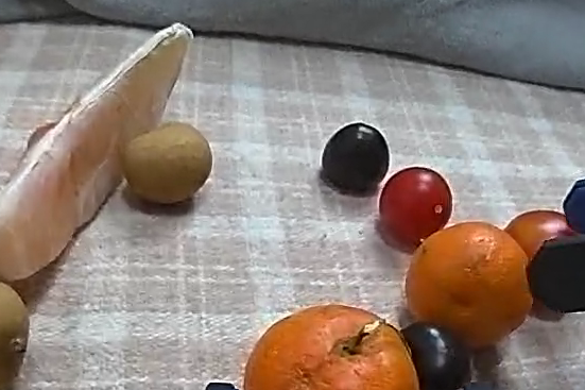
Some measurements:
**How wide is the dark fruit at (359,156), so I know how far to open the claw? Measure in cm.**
2.3 centimeters.

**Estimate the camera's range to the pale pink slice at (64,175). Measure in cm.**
16.3 centimeters.

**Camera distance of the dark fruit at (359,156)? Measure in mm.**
222 millimeters.

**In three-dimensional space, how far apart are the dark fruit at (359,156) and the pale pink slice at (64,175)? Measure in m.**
0.100 meters.

